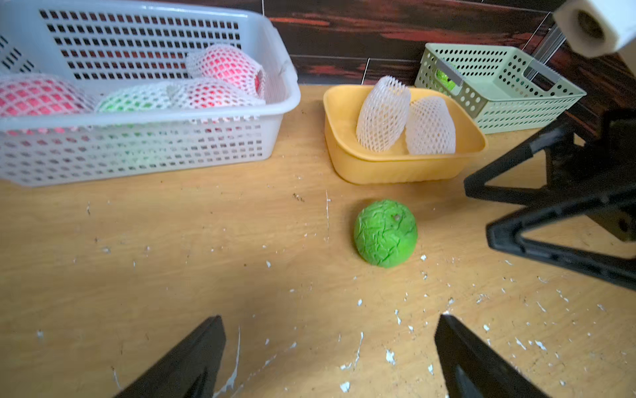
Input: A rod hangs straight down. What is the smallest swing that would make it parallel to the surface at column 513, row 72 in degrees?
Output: roughly 4 degrees
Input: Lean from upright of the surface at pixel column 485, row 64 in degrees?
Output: roughly 5 degrees
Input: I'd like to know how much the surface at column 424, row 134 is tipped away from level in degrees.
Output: roughly 45 degrees
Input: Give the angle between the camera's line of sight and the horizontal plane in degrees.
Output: roughly 53 degrees
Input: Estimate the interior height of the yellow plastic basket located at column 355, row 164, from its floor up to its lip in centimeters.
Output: roughly 5.7 centimetres
